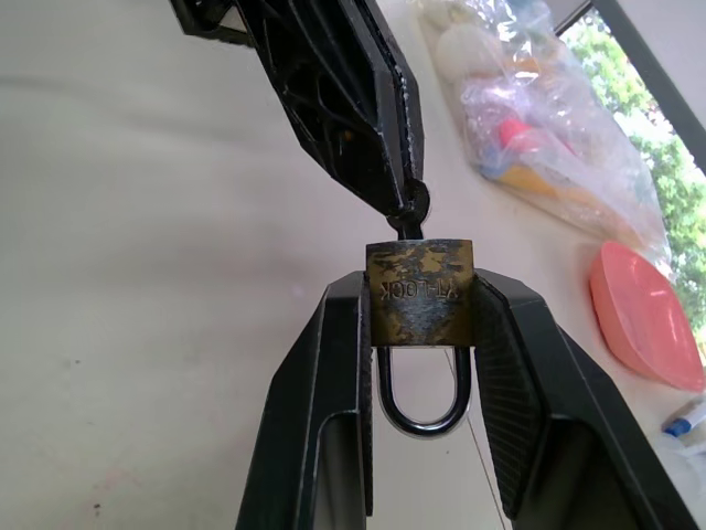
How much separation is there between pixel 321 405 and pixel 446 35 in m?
0.494

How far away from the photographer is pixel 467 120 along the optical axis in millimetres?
405

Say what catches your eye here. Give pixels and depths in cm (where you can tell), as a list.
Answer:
- brass padlock (419, 290): 9.6 cm
- dark shackle (425, 401)

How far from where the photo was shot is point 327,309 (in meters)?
0.078

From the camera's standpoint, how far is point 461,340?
0.307 ft

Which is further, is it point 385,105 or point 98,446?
point 98,446

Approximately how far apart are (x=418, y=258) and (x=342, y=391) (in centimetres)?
4.3

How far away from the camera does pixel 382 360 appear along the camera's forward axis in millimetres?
101

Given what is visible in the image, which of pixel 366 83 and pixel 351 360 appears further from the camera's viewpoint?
pixel 366 83

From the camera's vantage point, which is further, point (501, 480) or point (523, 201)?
point (523, 201)

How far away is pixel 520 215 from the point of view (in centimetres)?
44.3

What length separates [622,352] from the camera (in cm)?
39.5

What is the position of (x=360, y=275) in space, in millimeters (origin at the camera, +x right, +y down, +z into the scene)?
(3, 2, 98)

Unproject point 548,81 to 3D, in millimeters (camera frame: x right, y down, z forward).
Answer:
(231, -210, 493)

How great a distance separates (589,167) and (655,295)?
155 mm

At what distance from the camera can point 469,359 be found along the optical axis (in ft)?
0.325

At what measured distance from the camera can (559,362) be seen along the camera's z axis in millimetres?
63

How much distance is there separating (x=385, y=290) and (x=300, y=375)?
0.037 meters
